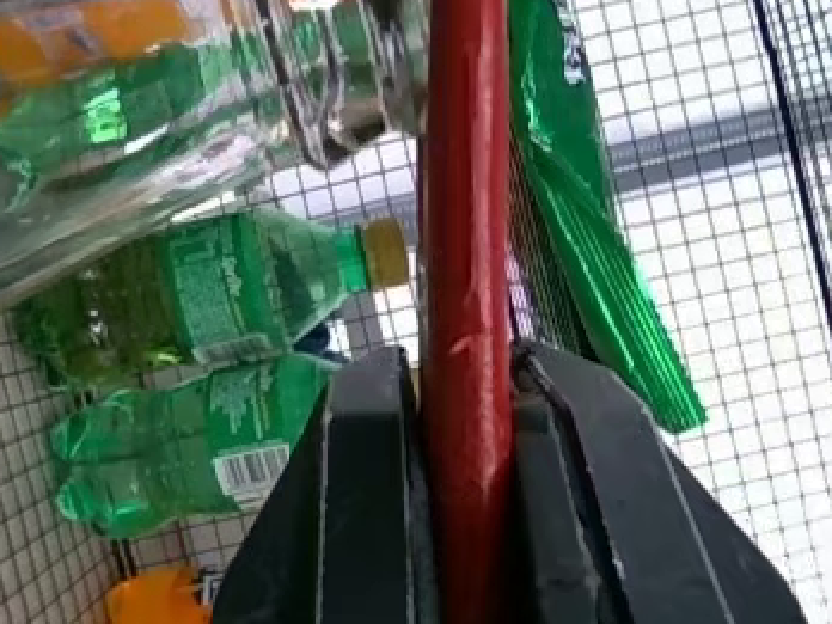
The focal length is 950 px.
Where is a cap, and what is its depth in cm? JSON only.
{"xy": [383, 247], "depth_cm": 39.3}
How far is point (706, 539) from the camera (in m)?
0.065
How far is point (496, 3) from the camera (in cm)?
7.4
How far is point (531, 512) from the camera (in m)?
0.066
